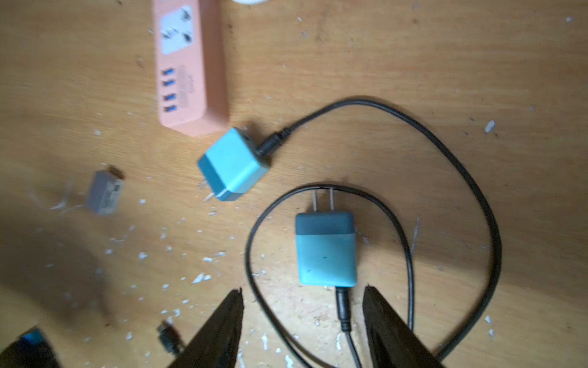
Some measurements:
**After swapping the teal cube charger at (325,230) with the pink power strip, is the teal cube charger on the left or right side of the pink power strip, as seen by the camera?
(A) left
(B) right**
(A) left

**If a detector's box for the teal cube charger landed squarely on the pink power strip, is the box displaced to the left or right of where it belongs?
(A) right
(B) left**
(B) left

